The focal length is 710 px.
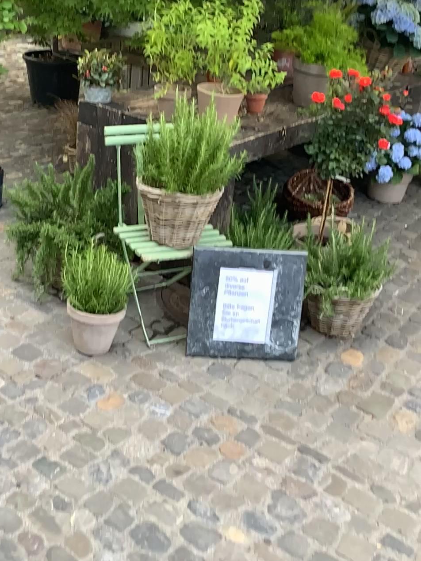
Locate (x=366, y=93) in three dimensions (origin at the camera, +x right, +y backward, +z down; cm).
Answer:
(68, -304, -81)

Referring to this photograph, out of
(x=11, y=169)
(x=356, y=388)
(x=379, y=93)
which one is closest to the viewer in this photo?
(x=356, y=388)

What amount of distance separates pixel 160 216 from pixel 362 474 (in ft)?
3.98

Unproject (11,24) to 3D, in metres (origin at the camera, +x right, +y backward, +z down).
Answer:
(-1.09, -3.72, -1.40)

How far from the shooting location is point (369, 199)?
4.41 metres

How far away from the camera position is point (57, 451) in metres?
2.21

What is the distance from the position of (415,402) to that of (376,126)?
3.82 ft

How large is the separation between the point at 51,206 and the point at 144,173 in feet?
2.24

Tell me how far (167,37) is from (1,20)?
1.11 m

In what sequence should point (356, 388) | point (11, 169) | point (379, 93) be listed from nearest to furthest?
point (356, 388) → point (379, 93) → point (11, 169)

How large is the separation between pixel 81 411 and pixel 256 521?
2.31ft

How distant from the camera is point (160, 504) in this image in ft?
6.79

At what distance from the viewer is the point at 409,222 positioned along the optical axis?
438cm

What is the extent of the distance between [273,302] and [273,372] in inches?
10.7

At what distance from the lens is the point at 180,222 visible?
109 inches

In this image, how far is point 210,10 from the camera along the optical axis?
310 centimetres

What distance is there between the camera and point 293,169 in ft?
13.9

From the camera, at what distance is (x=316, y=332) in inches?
121

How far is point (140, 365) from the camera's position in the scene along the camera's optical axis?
8.94 ft

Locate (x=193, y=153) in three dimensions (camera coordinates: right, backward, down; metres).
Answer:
(-0.06, -2.67, -0.49)

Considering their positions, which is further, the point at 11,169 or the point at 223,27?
the point at 11,169

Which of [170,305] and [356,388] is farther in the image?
[170,305]
